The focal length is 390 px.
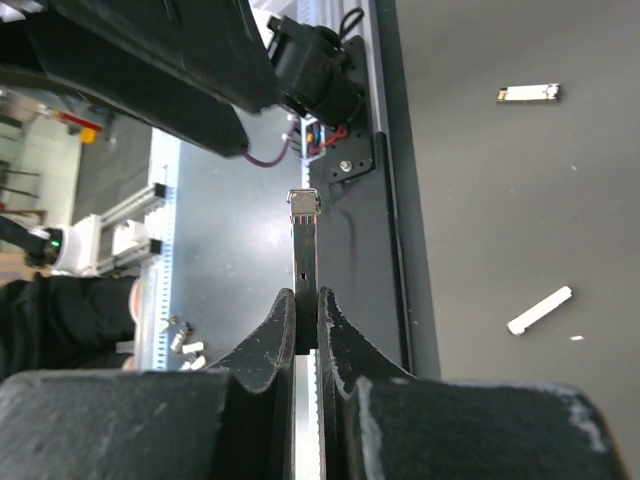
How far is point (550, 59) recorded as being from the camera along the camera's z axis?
0.360 meters

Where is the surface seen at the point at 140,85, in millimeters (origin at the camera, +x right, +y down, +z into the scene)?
(-72, -64, 157)

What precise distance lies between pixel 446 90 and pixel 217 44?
370 mm

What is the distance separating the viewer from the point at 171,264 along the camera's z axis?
743 mm

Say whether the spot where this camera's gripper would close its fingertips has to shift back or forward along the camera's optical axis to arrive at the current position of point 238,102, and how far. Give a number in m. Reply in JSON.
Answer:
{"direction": "back", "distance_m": 0.028}

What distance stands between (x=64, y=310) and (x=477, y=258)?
2.897 feet

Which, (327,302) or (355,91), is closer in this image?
(327,302)

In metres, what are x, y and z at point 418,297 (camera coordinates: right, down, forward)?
(0.103, 0.057, 0.410)

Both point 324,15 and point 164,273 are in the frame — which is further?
point 164,273

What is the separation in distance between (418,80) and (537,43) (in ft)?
0.413

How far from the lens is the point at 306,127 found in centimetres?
56.3

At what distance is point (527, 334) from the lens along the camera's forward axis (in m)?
0.333

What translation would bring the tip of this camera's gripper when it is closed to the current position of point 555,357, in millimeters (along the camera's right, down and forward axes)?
(196, 73, 167)

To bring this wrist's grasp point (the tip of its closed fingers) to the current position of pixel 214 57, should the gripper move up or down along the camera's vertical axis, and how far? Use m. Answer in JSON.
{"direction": "up", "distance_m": 0.076}

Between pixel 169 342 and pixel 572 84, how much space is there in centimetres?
67.8

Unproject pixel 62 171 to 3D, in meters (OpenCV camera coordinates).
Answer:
(-2.738, -0.764, 4.126)

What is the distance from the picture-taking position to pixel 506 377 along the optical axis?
0.338 m

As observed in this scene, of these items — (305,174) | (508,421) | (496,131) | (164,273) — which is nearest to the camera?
(508,421)

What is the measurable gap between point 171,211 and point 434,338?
0.589 metres

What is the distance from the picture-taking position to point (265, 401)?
0.043 m

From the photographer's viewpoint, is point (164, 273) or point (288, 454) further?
point (164, 273)

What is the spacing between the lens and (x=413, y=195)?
0.435 meters

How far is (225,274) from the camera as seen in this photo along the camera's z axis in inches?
24.67

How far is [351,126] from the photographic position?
0.495m

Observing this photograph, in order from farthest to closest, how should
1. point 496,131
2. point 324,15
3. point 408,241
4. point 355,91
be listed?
point 324,15
point 355,91
point 408,241
point 496,131

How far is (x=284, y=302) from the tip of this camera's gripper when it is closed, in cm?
2.6

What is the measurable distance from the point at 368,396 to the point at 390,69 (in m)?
0.515
